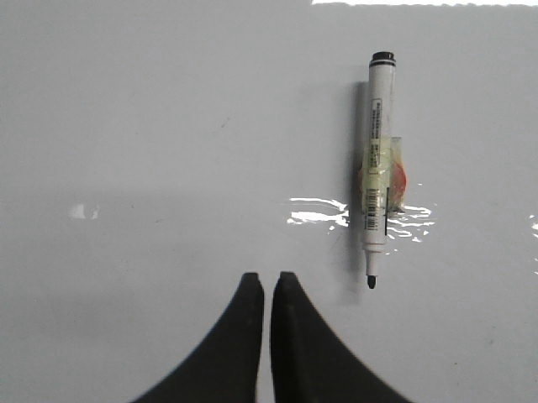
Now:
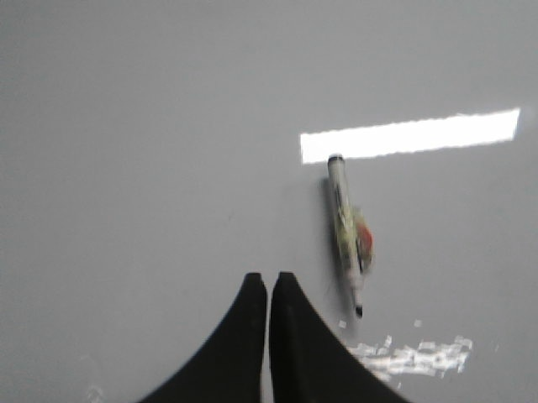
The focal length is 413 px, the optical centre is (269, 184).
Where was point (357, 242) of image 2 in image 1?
[388, 191]
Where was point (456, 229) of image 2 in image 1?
[520, 188]
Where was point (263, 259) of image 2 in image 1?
[260, 189]
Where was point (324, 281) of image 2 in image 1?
[334, 231]
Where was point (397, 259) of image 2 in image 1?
[433, 216]
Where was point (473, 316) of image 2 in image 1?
[507, 299]
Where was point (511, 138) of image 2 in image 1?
out of view
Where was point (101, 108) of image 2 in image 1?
out of view
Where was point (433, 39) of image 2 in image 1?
out of view
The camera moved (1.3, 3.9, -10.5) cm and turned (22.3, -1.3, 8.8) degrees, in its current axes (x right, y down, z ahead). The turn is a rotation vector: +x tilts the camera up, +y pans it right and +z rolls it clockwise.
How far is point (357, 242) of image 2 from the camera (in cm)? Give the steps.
Match in image 1: (388, 191)
Lens distortion: small
Corrected for the turn = (388, 191) rotated by (-22.3, 1.3, -8.8) degrees = (421, 340)
Parallax in y = 340 - 242 = 98 px
Pixels from centre = 340 - 184 = 156 px
Depth = (focal length * move down - pixels from centre * move ahead) / parallax = (413 * 3.9 - 156 * (-10.5)) / 98 = (1610.7 - (-1638)) / 98 = 3248.7 / 98 = 33.1 cm
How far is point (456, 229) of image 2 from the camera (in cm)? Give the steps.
Match in image 1: (520, 188)
Lens distortion: small
Corrected for the turn = (520, 188) rotated by (-22.3, 1.3, -8.8) degrees = (560, 314)
Parallax in x = 560 - 456 = 104 px
Pixels from centre = 560 - 269 = 291 px
Depth = (focal length * move right - pixels from centre * move ahead) / parallax = (413 * 1.3 - 291 * (-10.5)) / 104 = (536.9 - (-3055.5)) / 104 = 3592.4 / 104 = 34.5 cm
